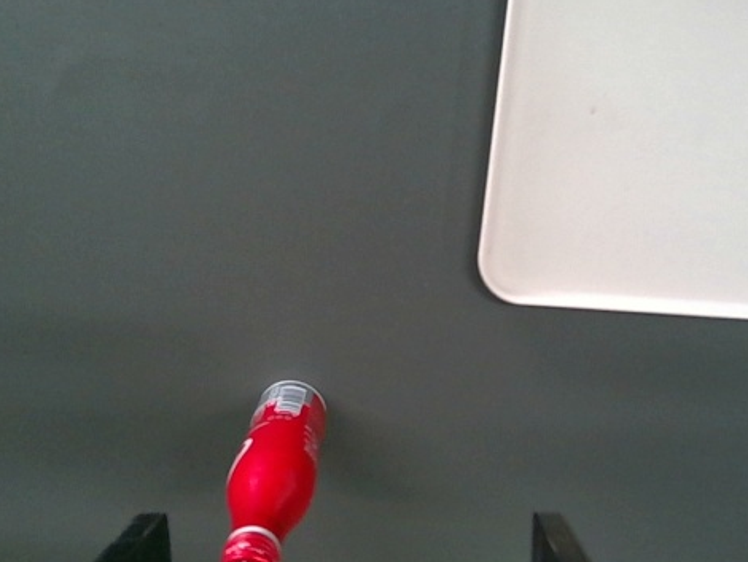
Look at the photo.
How much reach is still needed along the approach axis to get level with the coke bottle? [meters] Leave out the unit.
0.195
Before grasping the coke bottle, should you move the gripper right?
no
how much do i slide the jaws over and up or down so they're lined up on the tray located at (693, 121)
[meters] Leave out the unit. Use signs: + is right and down.
[0.220, -0.149]
Would the hand remain short of the tray following a 0.1 m forward move along its axis?
yes
